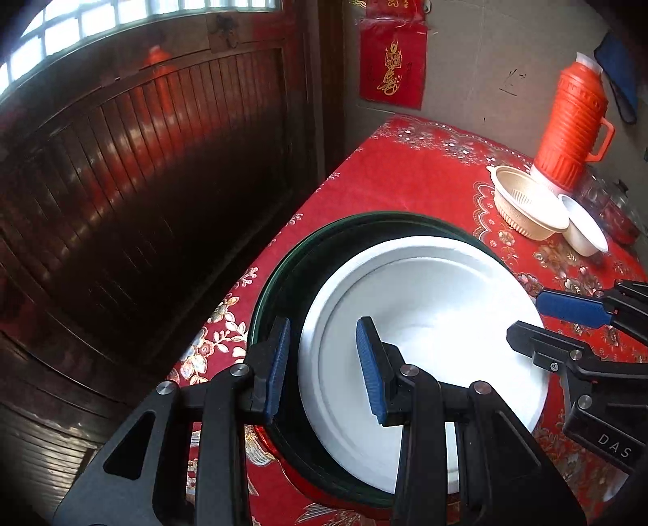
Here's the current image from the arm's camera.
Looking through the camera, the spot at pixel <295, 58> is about 0.436 m away.
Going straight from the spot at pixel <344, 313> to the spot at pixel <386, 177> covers 0.270 m.
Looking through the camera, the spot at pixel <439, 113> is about 0.532 m away.
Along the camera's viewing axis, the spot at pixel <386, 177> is 0.342 m out.
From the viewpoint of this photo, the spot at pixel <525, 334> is 0.094 m away.
